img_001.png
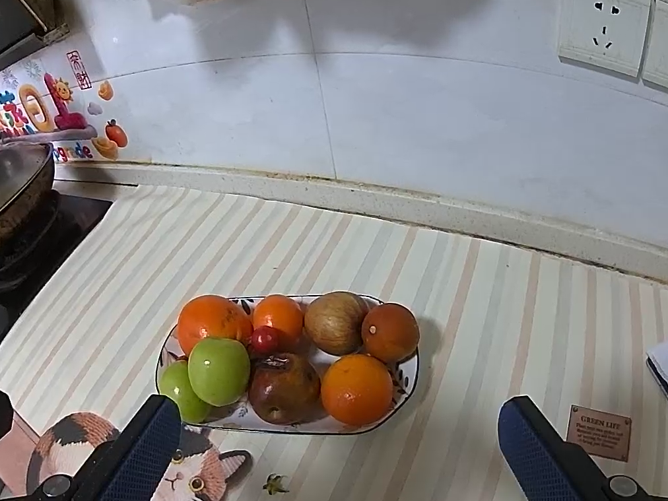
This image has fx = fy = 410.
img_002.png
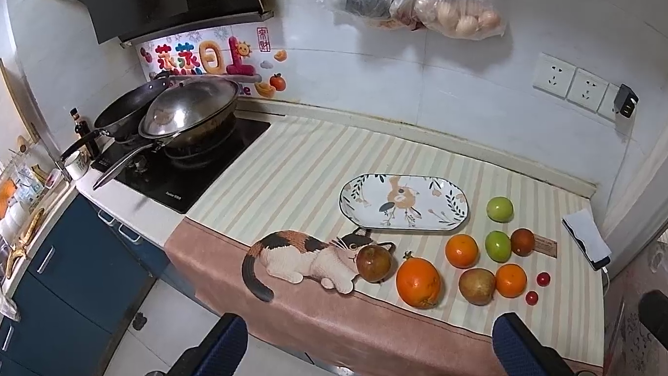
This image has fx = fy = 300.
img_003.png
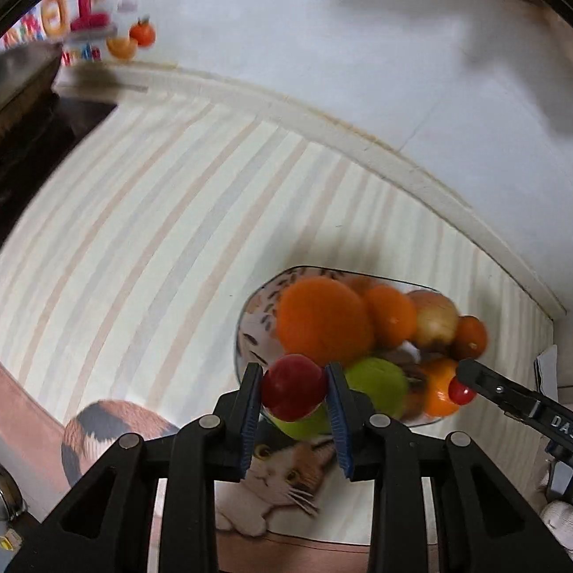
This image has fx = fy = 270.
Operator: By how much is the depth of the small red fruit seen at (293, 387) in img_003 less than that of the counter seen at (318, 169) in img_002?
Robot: 24.6 inches.
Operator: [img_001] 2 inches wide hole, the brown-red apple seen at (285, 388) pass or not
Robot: No.
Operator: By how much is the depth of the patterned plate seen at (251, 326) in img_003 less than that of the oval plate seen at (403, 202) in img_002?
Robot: 16.6 inches.
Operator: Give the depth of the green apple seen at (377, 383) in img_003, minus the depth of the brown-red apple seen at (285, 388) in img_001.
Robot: -6.6 inches.
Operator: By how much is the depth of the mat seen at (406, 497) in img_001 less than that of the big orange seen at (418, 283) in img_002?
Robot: 5.9 inches.
